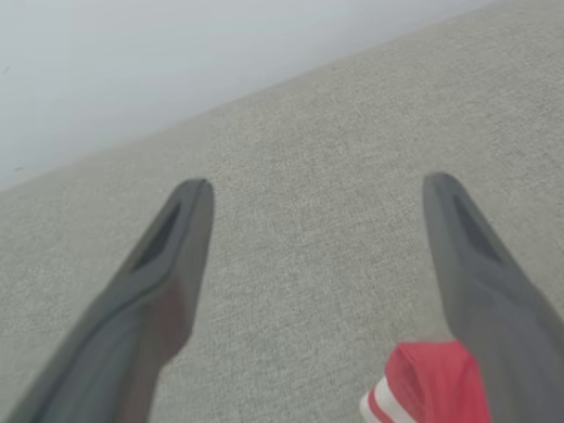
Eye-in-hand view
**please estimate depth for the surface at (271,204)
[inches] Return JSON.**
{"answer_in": 12.5}

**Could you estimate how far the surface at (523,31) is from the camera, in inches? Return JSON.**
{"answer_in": 14.1}

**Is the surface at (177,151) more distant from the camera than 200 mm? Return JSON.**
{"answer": true}

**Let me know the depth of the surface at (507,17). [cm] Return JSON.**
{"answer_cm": 38.1}

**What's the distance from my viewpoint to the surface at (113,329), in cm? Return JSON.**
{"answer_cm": 7.8}

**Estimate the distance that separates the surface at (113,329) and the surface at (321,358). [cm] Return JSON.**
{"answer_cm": 17.3}

